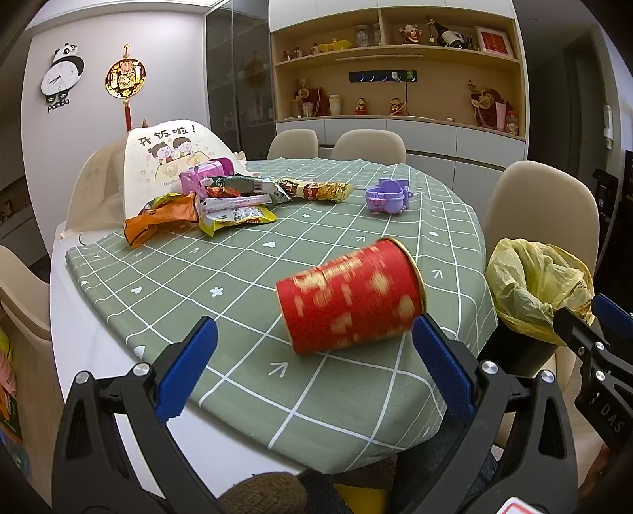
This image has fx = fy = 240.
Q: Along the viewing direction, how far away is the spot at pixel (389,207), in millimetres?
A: 352 millimeters
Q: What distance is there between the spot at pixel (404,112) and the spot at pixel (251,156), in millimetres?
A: 1259 millimeters
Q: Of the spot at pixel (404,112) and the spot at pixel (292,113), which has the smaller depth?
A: The spot at pixel (404,112)
